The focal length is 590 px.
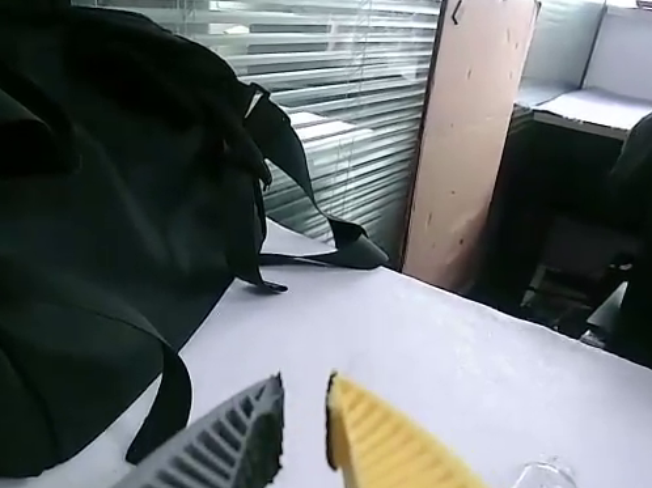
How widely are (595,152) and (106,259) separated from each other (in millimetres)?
1512

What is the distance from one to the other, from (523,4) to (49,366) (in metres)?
1.154

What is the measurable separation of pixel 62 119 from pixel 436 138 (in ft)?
2.647

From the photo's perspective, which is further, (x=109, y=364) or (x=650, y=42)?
(x=650, y=42)

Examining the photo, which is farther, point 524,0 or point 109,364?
point 524,0

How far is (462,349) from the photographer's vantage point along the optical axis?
45.7 cm

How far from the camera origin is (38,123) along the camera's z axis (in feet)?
0.936

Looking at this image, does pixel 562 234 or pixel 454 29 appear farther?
pixel 562 234

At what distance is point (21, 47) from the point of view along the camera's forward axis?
377 millimetres

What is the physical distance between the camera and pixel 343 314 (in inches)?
19.09

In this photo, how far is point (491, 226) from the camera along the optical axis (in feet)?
4.893

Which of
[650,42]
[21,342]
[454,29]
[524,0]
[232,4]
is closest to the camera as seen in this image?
[21,342]

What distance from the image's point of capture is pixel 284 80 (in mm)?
734

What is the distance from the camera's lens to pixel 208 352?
41.8 cm

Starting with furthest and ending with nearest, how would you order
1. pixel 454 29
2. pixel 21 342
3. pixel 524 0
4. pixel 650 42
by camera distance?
pixel 650 42 → pixel 524 0 → pixel 454 29 → pixel 21 342

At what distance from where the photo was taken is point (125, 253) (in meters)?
0.402

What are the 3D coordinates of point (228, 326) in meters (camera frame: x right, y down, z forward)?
(-0.075, 0.063, 0.451)

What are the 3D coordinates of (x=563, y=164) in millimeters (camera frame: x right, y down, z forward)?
(663, -222, 1661)

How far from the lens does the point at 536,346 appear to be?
1.553 feet

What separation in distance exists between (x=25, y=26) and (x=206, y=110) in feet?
0.463

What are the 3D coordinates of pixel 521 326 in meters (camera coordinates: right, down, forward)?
(0.165, 0.070, 0.498)

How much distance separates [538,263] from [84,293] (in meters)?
1.805

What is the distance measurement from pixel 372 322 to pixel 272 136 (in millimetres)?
185
